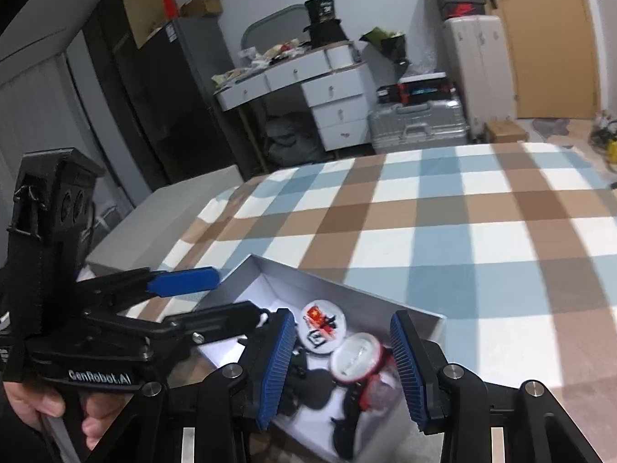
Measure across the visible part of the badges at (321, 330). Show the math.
True size ≈ 4.3 cm
Opposite edges: (321, 300), (321, 355)
Size in the image = 355 - 300 = 55 px
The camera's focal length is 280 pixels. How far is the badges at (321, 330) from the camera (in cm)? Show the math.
Distance = focal length · true size / size in the image = 280 · 4.3 / 55 = 21.9 cm
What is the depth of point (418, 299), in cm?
23.7
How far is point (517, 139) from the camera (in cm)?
104.4
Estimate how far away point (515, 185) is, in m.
0.319
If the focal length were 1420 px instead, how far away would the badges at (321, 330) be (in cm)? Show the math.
Distance = focal length · true size / size in the image = 1420 · 4.3 / 55 = 111.0 cm
